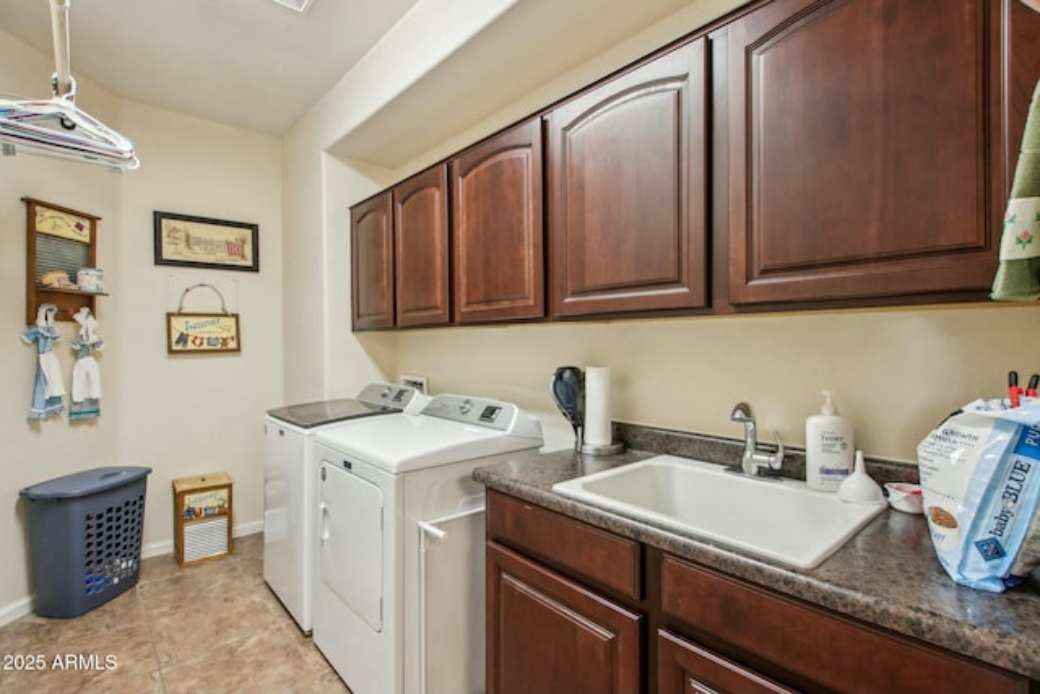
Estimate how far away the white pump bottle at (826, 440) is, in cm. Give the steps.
Opposite edges: (828, 390), (830, 491)
Physical size ~ 25.7 cm
Size in pixels = sqrt((830 - 828)**2 + (491 - 390)**2) = 101 px
Focal length ~ 500 px
Depth = focal length * physical size / size in pixels = 500 * 25.7 / 101 = 127.2 cm
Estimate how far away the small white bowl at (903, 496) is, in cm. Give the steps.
Opposite edges: (887, 498), (922, 498)
Physical size ~ 8.1 cm
Size in pixels = 922 - 887 = 35 px
Depth = focal length * physical size / size in pixels = 500 * 8.1 / 35 = 115.7 cm
